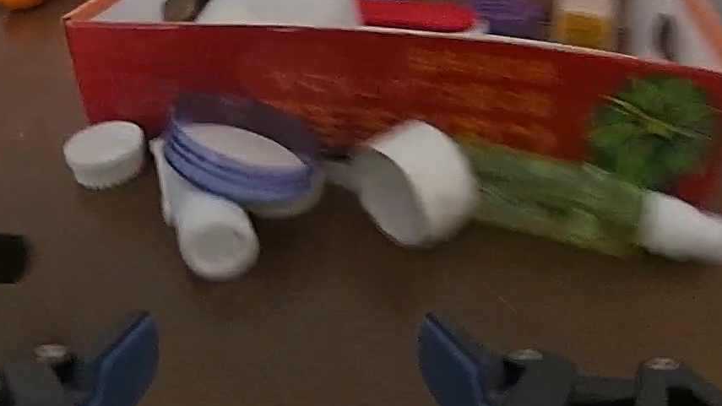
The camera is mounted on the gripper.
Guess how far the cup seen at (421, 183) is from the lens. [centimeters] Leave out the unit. 22.3
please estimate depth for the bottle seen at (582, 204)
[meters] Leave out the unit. 0.224
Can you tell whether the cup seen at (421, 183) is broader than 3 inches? No.
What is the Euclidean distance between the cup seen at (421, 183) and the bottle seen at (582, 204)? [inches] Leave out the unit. 2.6
